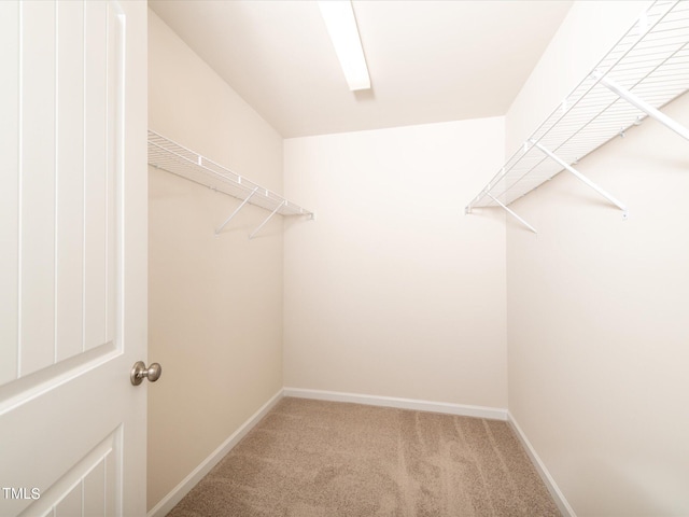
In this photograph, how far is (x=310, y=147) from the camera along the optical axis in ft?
8.63

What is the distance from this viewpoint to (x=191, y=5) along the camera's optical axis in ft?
4.21

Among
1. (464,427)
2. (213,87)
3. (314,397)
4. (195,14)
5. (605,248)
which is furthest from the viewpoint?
(314,397)

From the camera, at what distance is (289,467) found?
1682mm

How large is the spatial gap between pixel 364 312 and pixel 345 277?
376mm

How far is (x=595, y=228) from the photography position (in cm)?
113

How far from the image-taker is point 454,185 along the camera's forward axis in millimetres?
2322

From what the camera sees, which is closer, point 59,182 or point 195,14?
point 59,182

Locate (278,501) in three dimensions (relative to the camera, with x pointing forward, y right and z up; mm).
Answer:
(1454, -359, -1316)

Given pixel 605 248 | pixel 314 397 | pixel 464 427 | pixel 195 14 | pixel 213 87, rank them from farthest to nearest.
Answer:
pixel 314 397
pixel 464 427
pixel 213 87
pixel 195 14
pixel 605 248

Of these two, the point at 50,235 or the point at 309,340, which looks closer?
the point at 50,235

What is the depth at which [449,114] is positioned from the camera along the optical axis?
2.23 m

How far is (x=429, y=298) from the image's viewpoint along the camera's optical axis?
7.77 ft

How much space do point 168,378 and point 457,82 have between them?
99.5 inches

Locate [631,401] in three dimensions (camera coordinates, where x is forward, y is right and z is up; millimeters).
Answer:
(964, 1031, -513)

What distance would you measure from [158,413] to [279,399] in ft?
4.41

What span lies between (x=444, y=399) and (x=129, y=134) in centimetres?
266

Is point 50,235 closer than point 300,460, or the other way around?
point 50,235

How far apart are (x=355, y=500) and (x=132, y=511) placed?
1.12 metres

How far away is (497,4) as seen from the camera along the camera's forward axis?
4.18 feet

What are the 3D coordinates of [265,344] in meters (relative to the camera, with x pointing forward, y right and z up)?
(2.33, -0.69, -0.74)

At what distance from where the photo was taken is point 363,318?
8.19 feet

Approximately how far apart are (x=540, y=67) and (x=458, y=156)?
0.79 meters
